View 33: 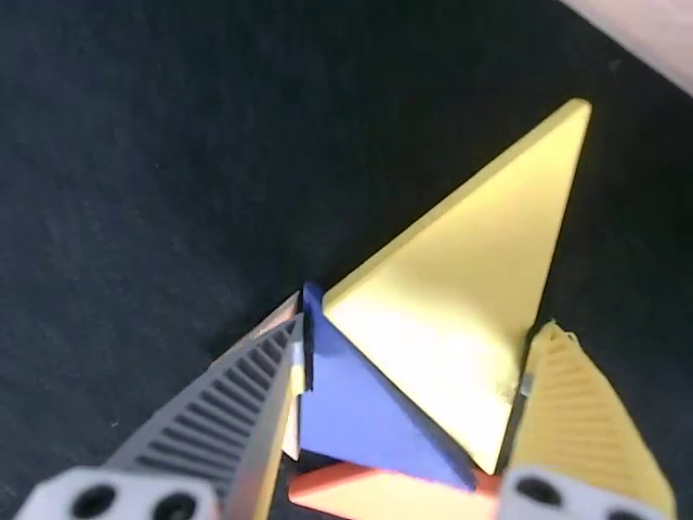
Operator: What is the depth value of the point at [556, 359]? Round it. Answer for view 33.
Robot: Around 4 inches
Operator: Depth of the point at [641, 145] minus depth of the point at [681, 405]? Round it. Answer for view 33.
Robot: Around -1 inch
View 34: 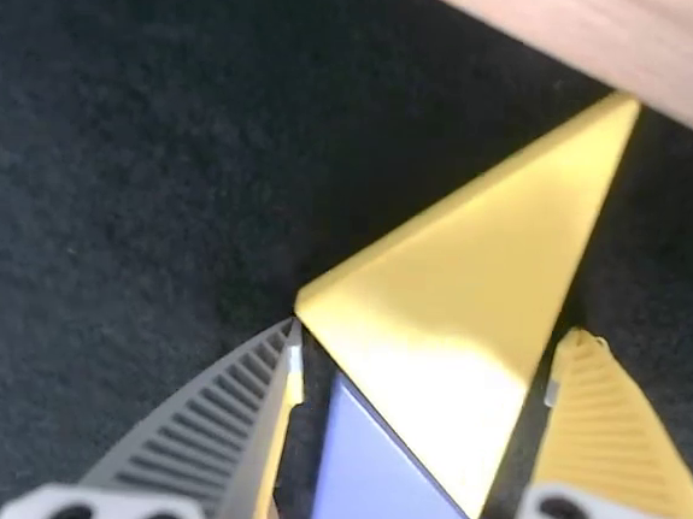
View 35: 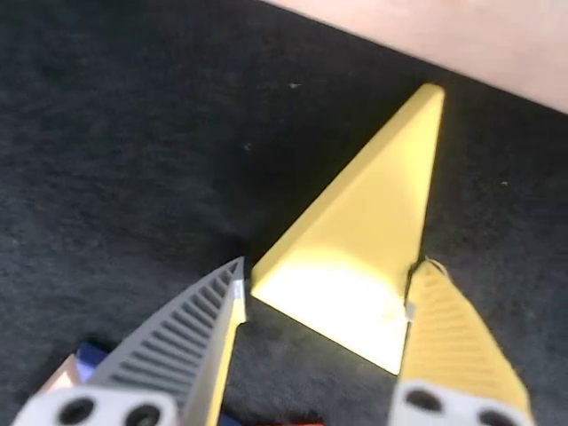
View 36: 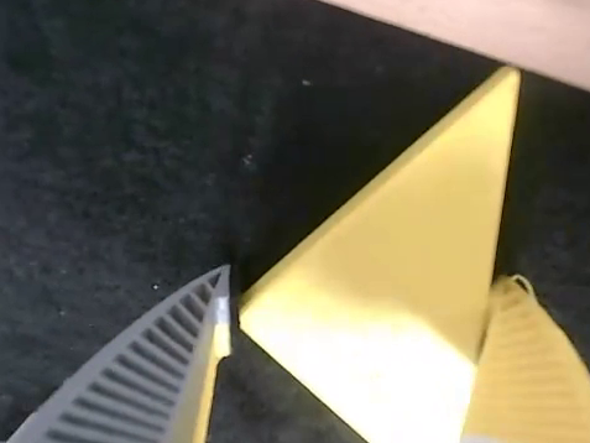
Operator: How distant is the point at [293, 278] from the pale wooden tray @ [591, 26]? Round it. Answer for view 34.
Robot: Around 3 inches
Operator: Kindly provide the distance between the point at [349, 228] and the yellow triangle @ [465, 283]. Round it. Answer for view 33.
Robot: Around 1 inch
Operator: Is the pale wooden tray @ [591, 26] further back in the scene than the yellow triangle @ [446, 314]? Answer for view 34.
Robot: No
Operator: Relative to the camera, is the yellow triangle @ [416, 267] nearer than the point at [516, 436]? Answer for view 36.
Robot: No
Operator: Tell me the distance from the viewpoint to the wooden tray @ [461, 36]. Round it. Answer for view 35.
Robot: Around 4 inches
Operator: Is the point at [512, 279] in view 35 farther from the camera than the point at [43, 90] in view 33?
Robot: Yes
